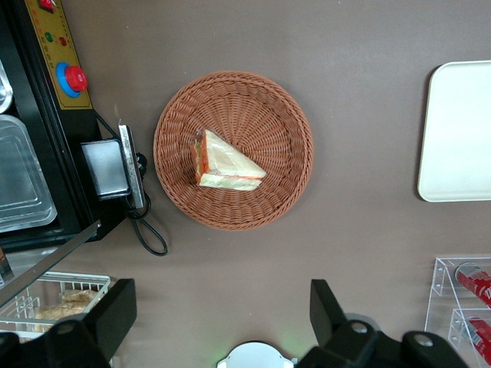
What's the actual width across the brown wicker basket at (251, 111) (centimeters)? approx. 29.1 centimetres
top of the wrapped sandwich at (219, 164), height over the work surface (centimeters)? approx. 13.5 centimetres
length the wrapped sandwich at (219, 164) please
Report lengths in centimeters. approx. 13.5 centimetres
